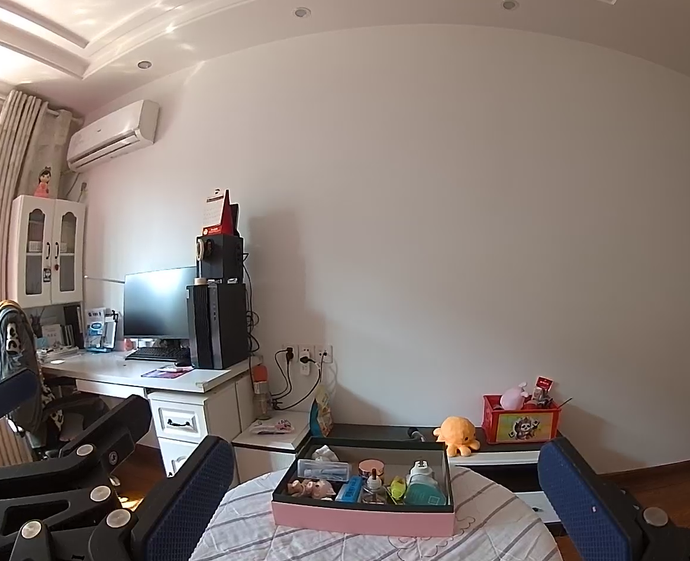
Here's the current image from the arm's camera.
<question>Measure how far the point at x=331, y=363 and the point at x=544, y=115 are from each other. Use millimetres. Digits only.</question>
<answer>1657</answer>
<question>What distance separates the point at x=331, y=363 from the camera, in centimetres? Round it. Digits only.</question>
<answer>168</answer>
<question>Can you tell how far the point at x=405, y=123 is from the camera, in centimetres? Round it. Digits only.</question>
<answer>167</answer>
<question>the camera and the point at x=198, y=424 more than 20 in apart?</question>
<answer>yes</answer>
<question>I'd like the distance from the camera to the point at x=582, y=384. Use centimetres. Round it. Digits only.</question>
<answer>143</answer>
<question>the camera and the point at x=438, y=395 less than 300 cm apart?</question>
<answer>yes</answer>
